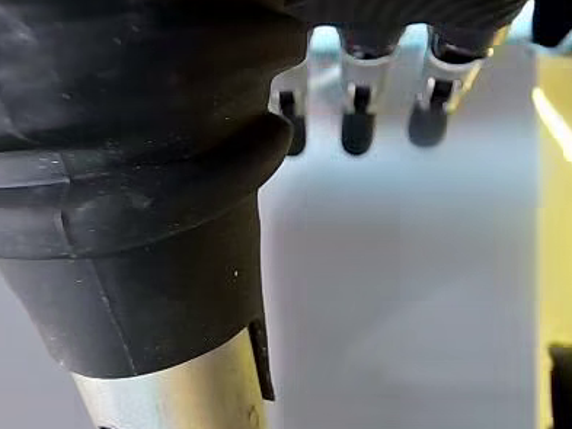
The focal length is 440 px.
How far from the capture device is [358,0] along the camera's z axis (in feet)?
0.28

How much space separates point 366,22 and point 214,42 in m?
0.05

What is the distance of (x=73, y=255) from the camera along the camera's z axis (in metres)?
0.06

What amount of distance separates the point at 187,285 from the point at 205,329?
1.0 centimetres

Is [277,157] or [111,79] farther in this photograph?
[277,157]

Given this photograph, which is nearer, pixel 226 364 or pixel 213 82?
pixel 213 82

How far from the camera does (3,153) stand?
57 millimetres

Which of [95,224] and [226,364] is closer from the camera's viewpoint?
[95,224]

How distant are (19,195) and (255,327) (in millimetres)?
46

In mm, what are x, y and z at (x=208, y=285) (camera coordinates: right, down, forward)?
(-12, 11, 71)

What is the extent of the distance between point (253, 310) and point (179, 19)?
52 mm

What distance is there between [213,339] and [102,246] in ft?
0.09

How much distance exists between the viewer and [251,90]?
63 millimetres

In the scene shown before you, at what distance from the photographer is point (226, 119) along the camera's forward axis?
0.203 ft

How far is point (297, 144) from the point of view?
0.19 m

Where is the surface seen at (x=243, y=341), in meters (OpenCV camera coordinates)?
(-0.008, 0.023, 0.082)

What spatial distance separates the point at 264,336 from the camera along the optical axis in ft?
0.30

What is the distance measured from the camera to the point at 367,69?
0.520 ft

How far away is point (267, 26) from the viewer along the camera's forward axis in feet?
0.20

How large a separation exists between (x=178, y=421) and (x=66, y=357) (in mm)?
22

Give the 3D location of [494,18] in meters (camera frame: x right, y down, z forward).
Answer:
(0.045, -0.043, 0.094)
